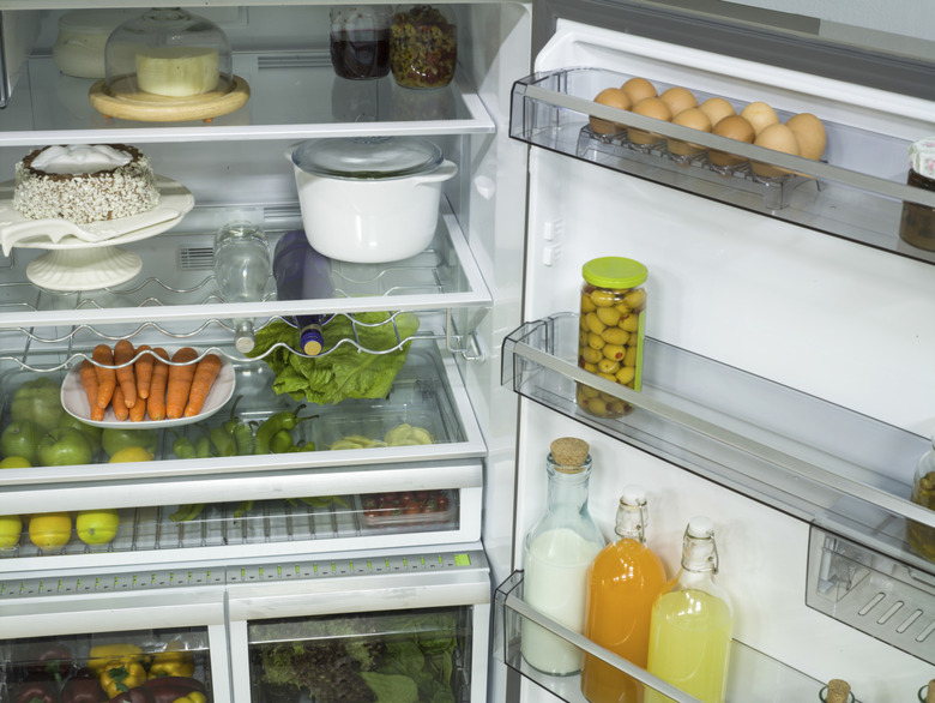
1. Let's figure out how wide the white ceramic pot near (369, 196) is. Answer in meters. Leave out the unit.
0.20
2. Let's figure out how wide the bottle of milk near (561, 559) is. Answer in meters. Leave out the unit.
0.09
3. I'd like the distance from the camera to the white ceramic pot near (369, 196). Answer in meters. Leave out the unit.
2.25
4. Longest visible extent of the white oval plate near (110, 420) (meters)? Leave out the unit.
0.26
